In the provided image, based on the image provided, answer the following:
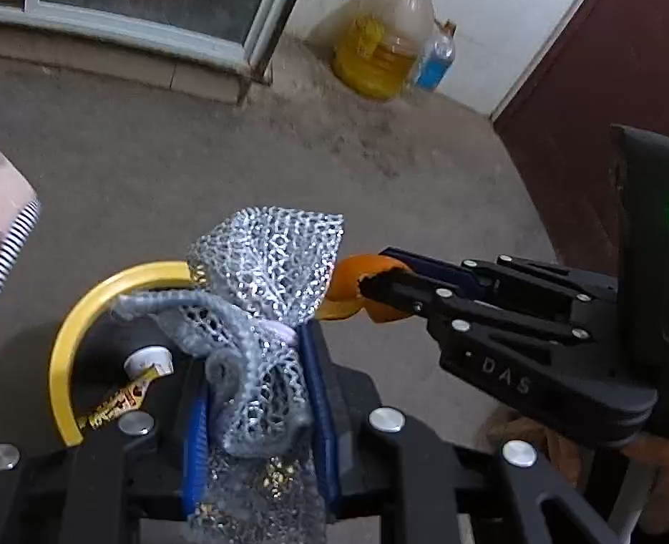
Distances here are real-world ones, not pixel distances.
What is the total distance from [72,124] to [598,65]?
1.735m

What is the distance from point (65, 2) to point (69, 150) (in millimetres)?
397

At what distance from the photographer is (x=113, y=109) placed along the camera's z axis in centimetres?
88.8

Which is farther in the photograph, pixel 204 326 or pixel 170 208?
pixel 170 208

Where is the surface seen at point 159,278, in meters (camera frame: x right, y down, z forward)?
(-0.182, 0.009, 0.438)

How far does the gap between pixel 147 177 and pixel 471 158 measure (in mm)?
1175

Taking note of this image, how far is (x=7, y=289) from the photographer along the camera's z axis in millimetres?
576

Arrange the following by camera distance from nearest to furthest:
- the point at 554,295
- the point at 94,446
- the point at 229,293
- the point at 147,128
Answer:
the point at 94,446
the point at 229,293
the point at 554,295
the point at 147,128

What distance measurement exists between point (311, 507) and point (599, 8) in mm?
1913

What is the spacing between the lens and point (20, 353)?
0.542 metres

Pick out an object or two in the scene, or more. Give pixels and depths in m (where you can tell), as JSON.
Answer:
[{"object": "crumpled silver mesh wrapper", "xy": [265, 308]}, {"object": "oil jug", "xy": [383, 37], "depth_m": 1.285}, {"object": "peel", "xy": [354, 278], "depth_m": 0.211}, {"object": "small white bottle", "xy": [147, 358]}, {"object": "yellow-rimmed trash bin", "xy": [86, 308], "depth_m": 0.382}]

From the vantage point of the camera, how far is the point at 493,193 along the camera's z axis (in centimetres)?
148.4

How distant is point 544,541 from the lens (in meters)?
0.051

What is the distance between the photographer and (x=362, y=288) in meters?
0.208

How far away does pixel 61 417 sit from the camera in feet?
1.056

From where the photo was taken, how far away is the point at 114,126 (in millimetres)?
863

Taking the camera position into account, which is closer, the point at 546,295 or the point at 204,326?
the point at 204,326

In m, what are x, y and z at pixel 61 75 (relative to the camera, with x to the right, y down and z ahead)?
(-0.671, -0.488, 0.864)
